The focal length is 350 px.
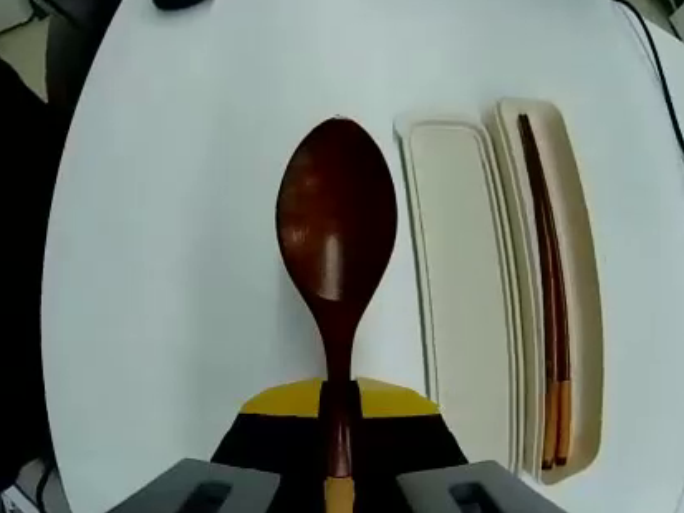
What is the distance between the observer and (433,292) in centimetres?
18.2

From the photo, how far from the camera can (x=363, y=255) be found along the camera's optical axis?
0.392 feet

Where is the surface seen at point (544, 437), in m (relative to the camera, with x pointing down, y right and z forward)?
(0.111, 0.121, 0.164)

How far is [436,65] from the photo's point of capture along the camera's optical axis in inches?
8.15

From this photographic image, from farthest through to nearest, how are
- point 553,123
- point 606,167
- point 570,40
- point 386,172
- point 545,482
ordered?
point 570,40 → point 606,167 → point 553,123 → point 545,482 → point 386,172

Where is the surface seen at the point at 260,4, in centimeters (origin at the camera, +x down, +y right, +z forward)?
(-18.7, -6.0, 20.6)

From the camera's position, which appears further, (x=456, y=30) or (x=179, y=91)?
(x=456, y=30)

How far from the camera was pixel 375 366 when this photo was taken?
17.4 cm

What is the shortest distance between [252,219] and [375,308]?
80 mm

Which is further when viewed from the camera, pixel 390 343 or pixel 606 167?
pixel 606 167

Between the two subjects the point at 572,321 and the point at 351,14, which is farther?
the point at 351,14

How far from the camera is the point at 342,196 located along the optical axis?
11.7 centimetres

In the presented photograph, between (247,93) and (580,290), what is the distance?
0.235 m

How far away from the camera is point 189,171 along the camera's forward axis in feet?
0.599

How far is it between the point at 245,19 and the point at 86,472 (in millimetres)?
332

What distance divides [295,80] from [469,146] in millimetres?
115

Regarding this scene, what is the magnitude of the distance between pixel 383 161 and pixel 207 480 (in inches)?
4.20

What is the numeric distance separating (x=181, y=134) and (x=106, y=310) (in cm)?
11.4

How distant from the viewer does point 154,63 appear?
192 millimetres

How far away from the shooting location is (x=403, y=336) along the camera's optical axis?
178mm

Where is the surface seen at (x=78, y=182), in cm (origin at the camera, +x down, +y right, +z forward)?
(-4.4, -17.0, 17.6)

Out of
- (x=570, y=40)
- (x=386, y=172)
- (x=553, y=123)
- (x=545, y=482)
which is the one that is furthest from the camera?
(x=570, y=40)

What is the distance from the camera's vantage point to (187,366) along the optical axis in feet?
0.546
